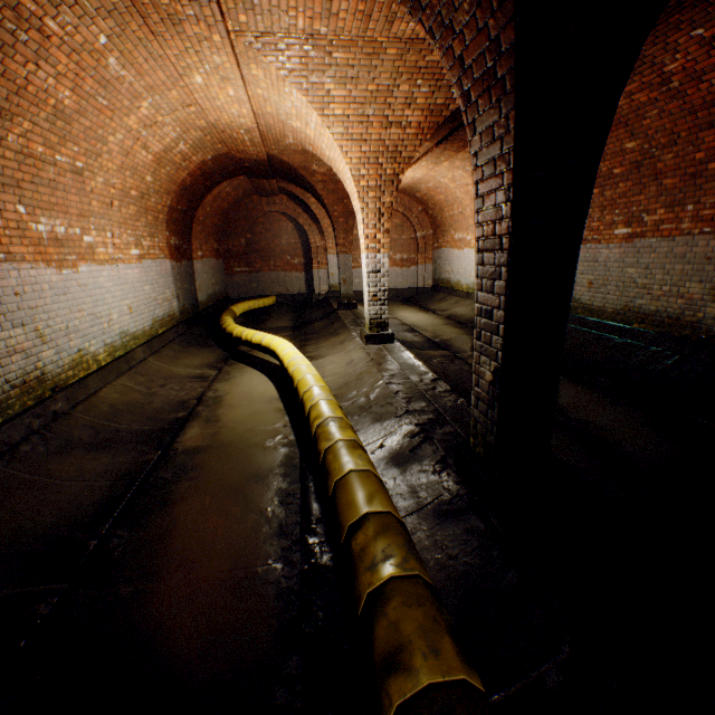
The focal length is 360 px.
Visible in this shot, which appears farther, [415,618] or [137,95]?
[137,95]

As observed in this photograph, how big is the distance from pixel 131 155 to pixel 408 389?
6191 mm

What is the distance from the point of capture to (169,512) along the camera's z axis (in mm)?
3424

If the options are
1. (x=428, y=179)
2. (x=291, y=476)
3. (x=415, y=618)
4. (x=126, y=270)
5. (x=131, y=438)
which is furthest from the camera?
(x=428, y=179)

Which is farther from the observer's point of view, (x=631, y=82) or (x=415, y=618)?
(x=631, y=82)

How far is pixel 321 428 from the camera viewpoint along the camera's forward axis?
11.4ft

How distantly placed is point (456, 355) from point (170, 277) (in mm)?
7326

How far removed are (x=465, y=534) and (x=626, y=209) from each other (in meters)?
7.37

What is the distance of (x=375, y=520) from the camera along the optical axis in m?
2.19

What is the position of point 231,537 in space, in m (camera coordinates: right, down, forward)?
(-1.08, 1.55, 3.08)

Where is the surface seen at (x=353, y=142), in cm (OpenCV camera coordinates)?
(-6, -354, 589)

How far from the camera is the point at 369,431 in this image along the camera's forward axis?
4.28m

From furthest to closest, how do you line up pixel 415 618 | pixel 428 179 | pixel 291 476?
pixel 428 179
pixel 291 476
pixel 415 618

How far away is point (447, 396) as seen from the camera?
4645 mm

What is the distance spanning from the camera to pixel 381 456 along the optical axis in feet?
12.3

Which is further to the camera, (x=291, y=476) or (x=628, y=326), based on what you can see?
(x=628, y=326)

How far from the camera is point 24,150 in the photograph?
13.5ft

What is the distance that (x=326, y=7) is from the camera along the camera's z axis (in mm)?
3840

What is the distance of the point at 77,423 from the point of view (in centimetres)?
451

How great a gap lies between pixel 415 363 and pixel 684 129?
17.5 ft

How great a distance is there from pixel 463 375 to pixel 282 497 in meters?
3.91

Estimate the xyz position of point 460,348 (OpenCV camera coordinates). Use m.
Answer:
(2.51, -0.23, 8.68)

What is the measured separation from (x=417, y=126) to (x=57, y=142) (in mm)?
5066
